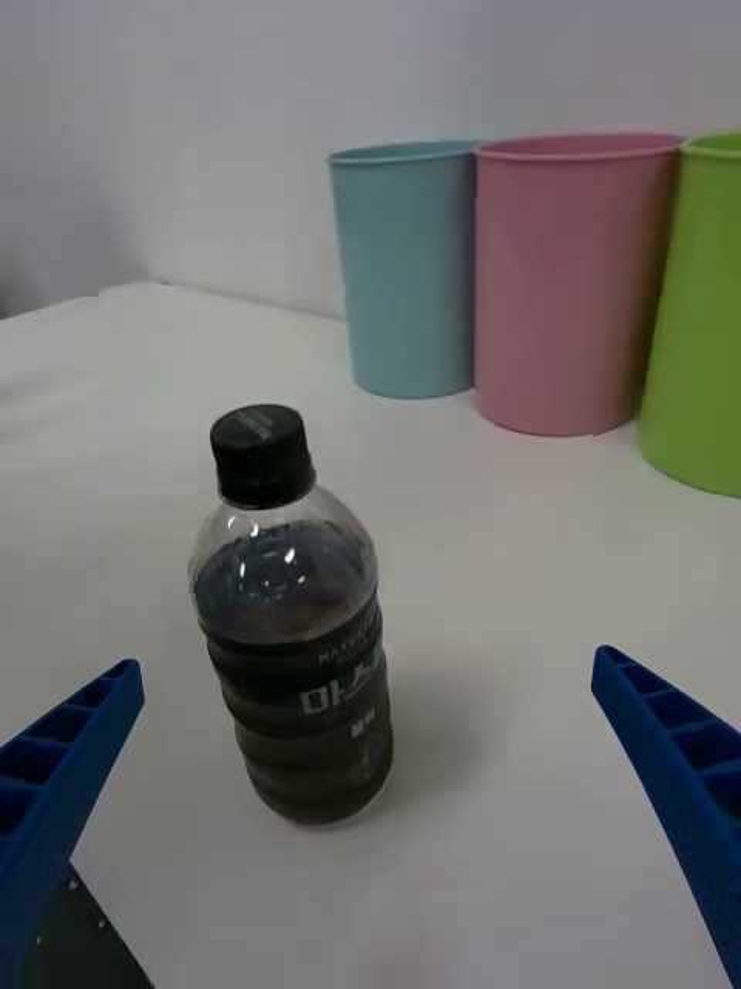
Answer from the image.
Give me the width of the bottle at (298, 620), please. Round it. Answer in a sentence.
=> That'd be about 0.06 m.
